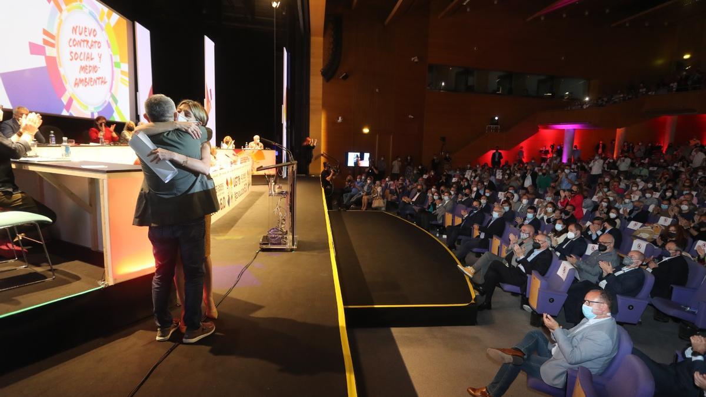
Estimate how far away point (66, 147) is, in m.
3.182
